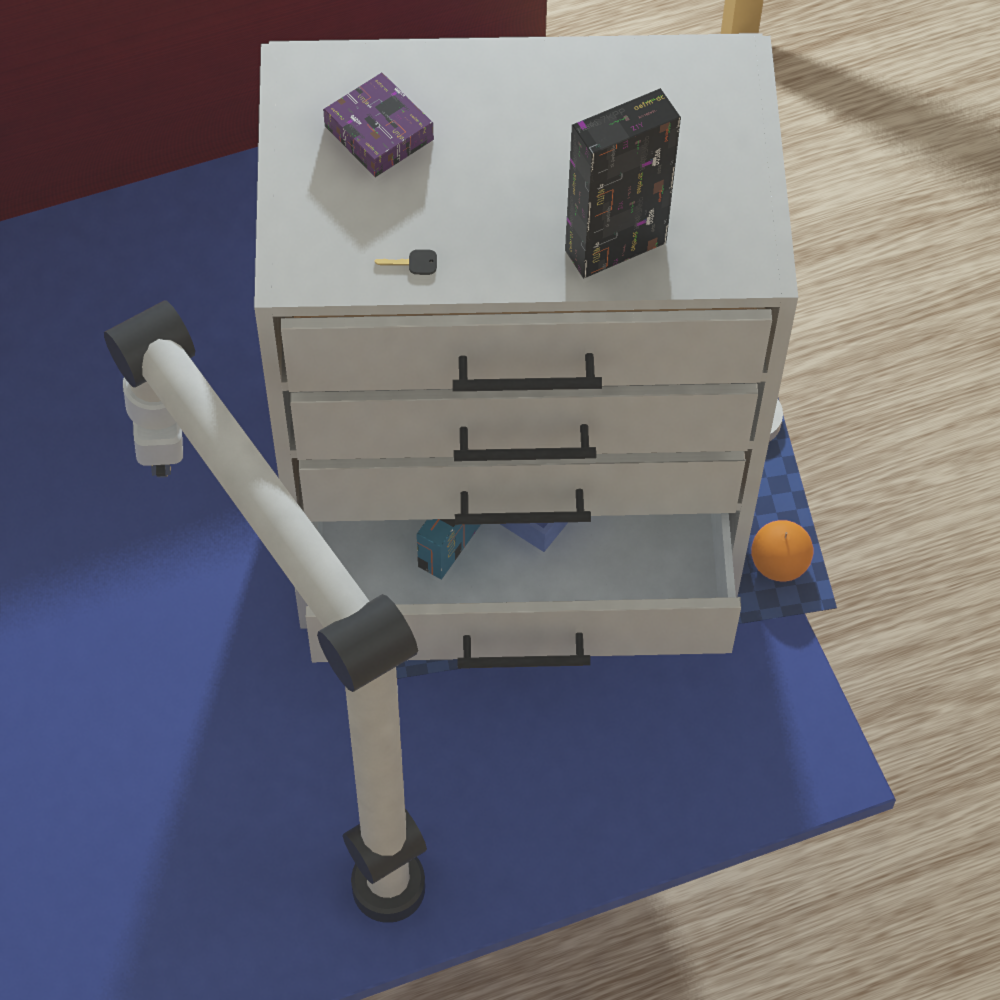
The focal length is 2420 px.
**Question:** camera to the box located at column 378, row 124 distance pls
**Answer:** Depth: 2.22 m.

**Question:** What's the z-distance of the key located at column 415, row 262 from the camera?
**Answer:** Estimated at 2.17 m.

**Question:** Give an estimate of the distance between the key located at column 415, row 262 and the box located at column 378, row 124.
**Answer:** approx 0.14 m

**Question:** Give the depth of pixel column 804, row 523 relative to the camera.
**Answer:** The depth is 2.78 m.

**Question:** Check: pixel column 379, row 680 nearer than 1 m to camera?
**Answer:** no

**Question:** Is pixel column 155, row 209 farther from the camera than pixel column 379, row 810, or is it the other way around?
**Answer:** That would be pixel column 155, row 209.

